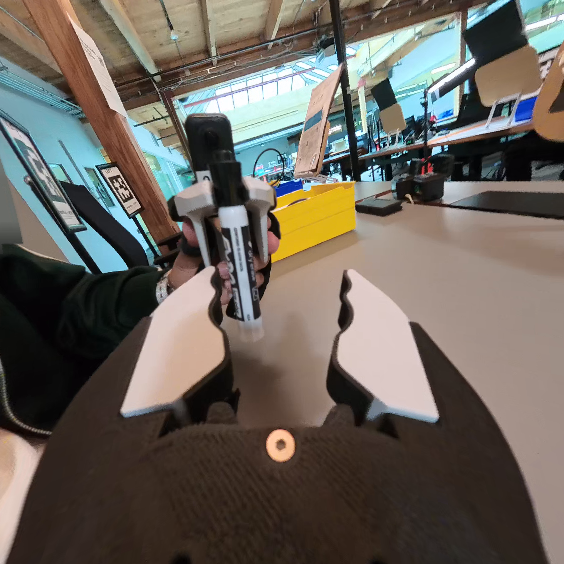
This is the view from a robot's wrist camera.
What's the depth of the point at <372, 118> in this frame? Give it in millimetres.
3443 millimetres.
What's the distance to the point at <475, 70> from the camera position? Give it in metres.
Around 1.579 metres.
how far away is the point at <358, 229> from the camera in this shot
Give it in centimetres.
The camera is 54.4 centimetres from the point at <358, 229>.
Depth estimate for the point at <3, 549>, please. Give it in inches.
Maybe 5.9 inches.
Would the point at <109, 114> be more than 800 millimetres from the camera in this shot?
Yes
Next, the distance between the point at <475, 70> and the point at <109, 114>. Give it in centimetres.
Close to 237.6 centimetres.
